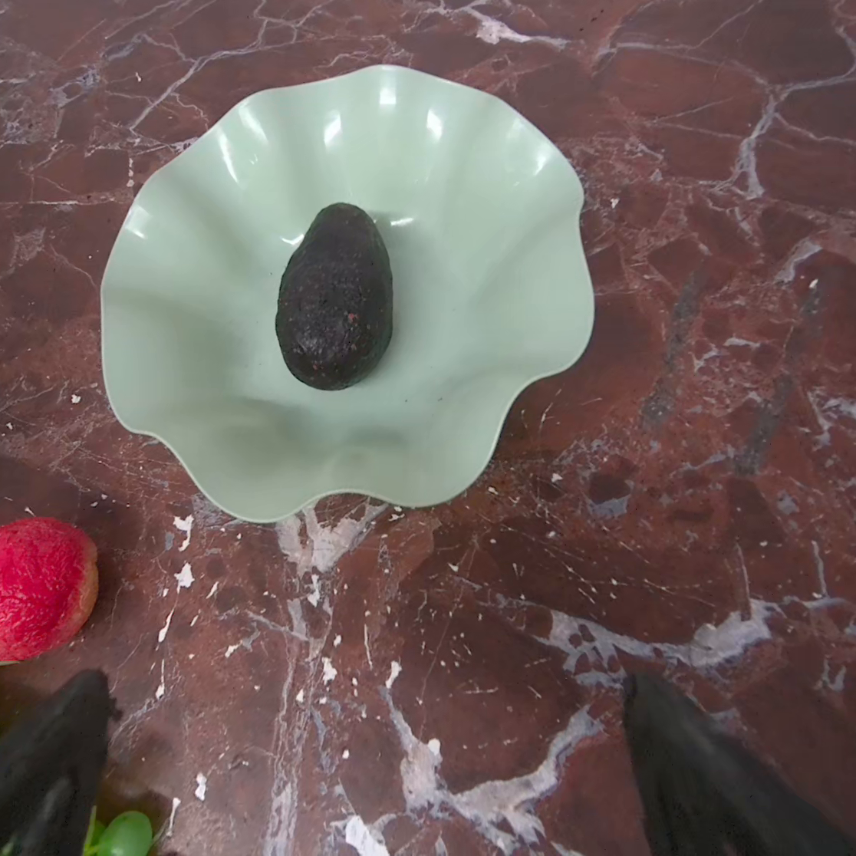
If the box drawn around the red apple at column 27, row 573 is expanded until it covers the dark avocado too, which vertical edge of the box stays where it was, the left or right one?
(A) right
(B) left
B
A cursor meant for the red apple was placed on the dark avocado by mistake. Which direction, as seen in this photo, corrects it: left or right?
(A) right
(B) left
B
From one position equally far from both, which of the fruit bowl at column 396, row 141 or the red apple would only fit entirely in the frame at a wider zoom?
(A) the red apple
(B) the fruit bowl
B
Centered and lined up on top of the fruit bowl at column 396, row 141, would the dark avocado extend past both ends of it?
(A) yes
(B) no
B
